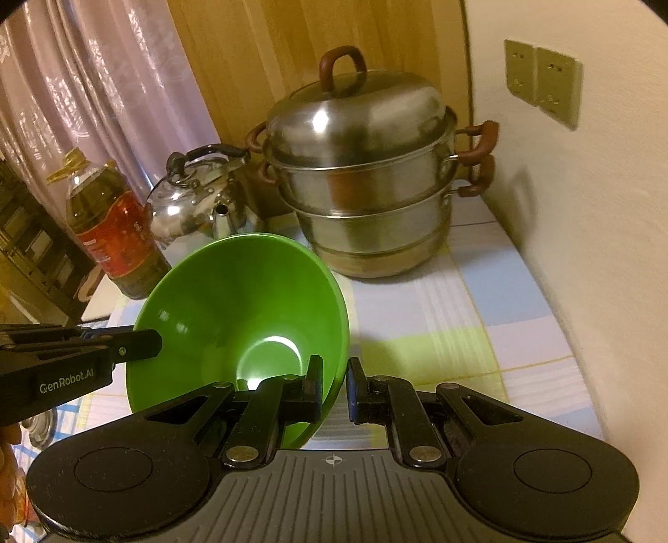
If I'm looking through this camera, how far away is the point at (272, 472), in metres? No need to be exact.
0.05
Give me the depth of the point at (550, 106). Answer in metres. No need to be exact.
0.27
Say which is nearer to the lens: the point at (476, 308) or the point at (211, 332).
point at (211, 332)
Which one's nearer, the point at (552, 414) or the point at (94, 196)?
point at (552, 414)
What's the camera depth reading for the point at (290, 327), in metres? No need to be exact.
0.20
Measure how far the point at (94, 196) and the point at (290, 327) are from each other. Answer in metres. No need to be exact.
0.51
